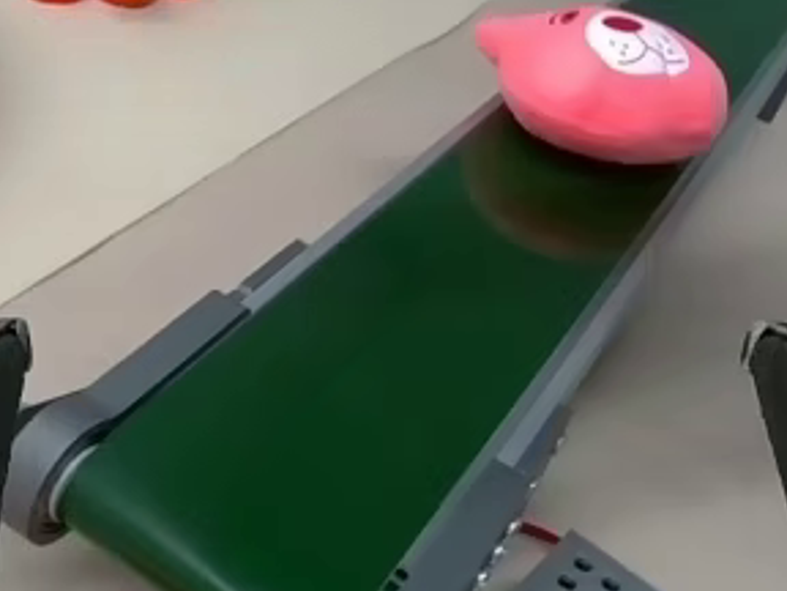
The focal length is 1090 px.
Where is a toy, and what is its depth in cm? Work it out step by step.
Pixel: (602, 83)
Edge pixels: (501, 84), (725, 84)
Size in the image = 725 - 501 = 224 px
Real size ≈ 8.1 cm
Depth = focal length * real size / size in the image = 1090 * 8.1 / 224 = 39.4 cm
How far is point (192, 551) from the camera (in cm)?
25.2
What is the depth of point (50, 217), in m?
0.44
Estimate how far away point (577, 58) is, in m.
0.39
